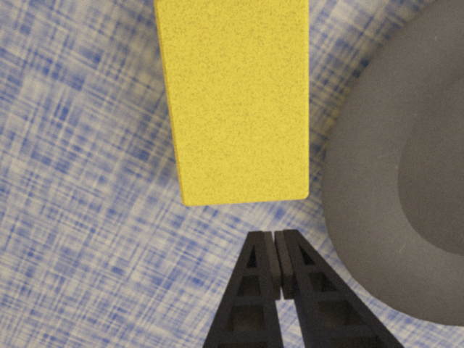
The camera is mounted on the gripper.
Question: In image terms, is the surface at (x=166, y=318) left of the end effector?
Answer: yes

Question: Looking at this photo, what's the depth of the sponge?
Answer: approximately 20.8 cm

Question: Give me the fingertip distance to the surface at (x=3, y=267).
Answer: approximately 25.8 cm

